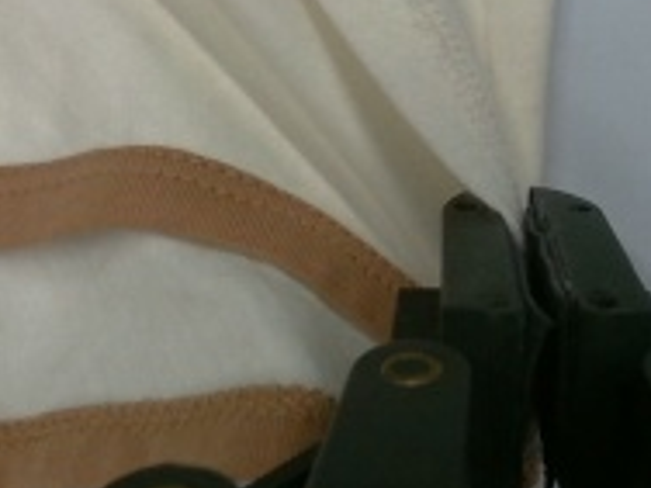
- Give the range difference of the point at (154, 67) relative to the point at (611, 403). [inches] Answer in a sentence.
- Taking the point at (611, 403) as the reference, the point at (154, 67) is farther away by 1.6 inches.
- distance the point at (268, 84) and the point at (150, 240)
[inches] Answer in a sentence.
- Measured in 3D, the distance from the point at (268, 84) to the point at (150, 240) is 1.1 inches.
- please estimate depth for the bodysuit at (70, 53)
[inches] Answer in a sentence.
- The depth of the bodysuit at (70, 53) is 4.6 inches.
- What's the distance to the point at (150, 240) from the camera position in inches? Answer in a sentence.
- The distance from the camera to the point at (150, 240) is 4.4 inches.
